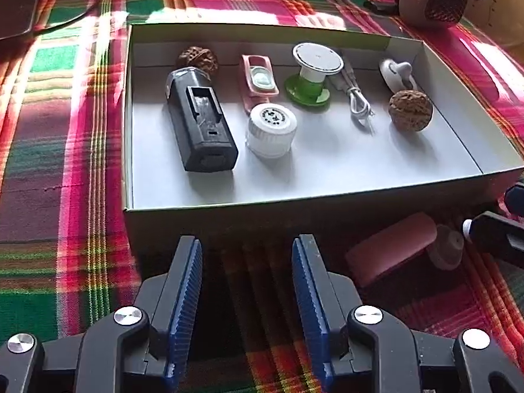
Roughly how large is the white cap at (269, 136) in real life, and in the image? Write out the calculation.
Actual size ≈ 3.1 cm
Edge pixels: (264, 157), (277, 104)
Apparent size = √((277 - 264)² + (157 - 104)²) = 55 px
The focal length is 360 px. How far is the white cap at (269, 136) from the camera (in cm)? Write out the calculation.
Distance from the camera = focal length · actual size / apparent size = 360 · 3.1 / 55 = 20.3 cm
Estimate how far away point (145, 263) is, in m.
0.152
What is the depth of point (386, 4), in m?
0.415
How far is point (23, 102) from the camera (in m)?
0.208
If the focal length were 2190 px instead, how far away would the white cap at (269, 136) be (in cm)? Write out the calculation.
Distance from the camera = focal length · actual size / apparent size = 2190 · 3.1 / 55 = 123.4 cm
